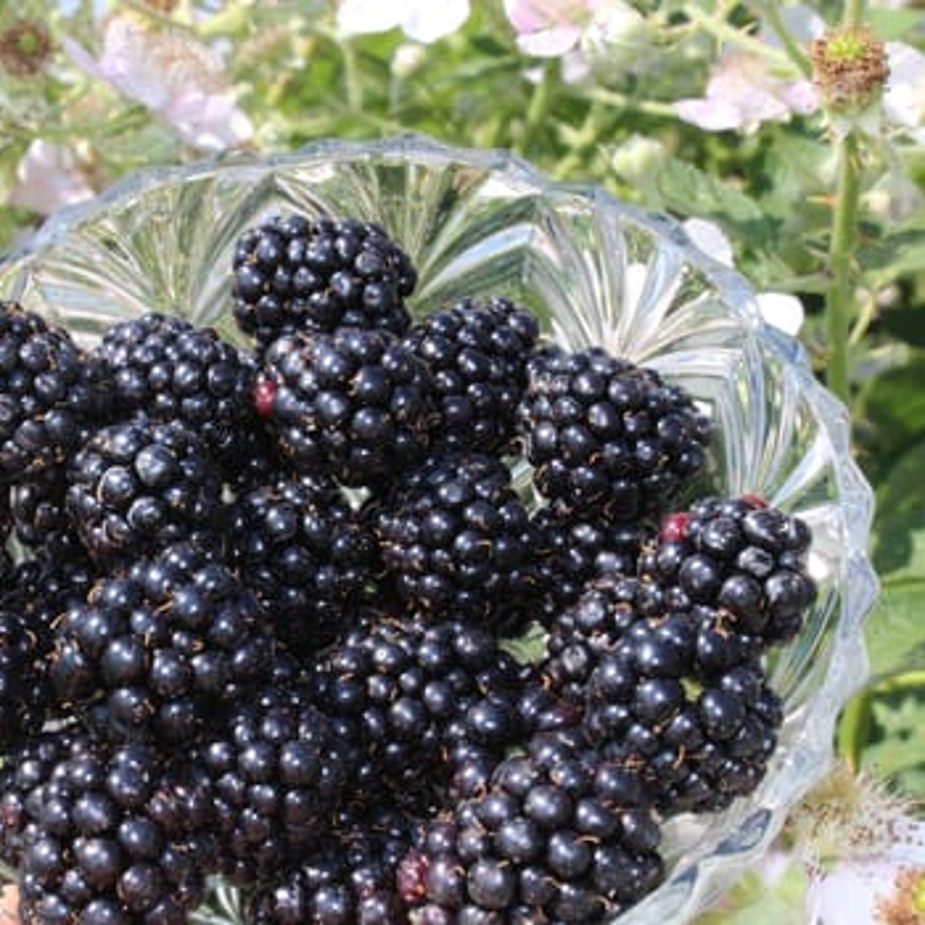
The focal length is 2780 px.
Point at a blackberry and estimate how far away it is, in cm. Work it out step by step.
Position in the image: (162, 648)
Endpoints: (56, 688), (260, 609)
Size in the image = √((260 - 56)² + (688 - 609)²) = 219 px
True size ≈ 2.6 cm
Distance from the camera = focal length × true size / size in the image = 2780 × 2.6 / 219 = 33.0 cm
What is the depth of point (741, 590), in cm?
31.7
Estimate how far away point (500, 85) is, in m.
0.46
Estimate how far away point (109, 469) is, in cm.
34.0
